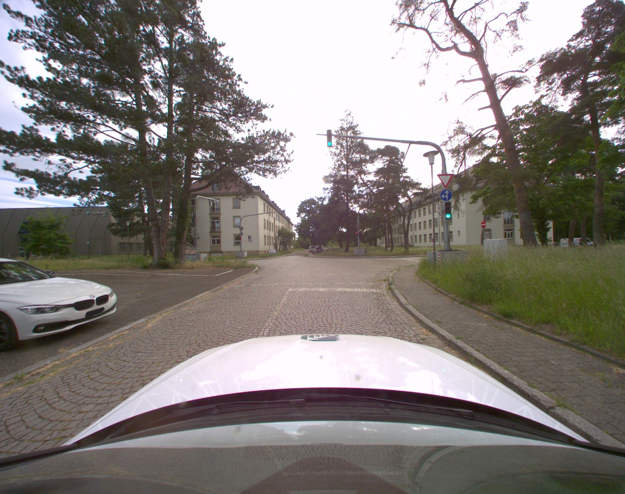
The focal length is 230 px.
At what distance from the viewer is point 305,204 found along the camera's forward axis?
54868 mm

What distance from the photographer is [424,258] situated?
1215 centimetres

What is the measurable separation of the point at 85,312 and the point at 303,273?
9.56 meters

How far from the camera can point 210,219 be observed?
4484 cm

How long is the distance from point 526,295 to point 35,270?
10.2m

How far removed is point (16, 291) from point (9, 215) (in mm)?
67950

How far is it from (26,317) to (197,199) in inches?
1811

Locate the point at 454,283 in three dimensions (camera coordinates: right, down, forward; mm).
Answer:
(4040, 1095, 6888)

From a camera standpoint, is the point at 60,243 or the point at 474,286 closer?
the point at 474,286

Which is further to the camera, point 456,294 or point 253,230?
point 253,230

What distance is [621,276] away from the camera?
133 inches

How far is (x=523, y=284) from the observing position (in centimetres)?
485

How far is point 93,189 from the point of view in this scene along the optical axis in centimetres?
1107

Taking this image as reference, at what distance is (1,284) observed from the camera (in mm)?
4015

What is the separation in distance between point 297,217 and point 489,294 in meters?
52.0

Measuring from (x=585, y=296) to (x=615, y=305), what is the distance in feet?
1.91

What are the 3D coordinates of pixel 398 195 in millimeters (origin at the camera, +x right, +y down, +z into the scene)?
(10750, -6479, 30826)

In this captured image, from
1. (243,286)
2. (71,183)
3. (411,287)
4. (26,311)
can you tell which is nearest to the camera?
(26,311)

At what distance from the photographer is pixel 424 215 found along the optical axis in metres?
62.3

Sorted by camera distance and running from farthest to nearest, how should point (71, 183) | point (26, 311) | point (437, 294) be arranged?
point (71, 183) > point (437, 294) > point (26, 311)

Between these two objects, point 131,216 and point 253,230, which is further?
point 253,230

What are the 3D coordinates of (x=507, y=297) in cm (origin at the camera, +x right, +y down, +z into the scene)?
(391, 105, 479)

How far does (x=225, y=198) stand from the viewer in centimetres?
4489
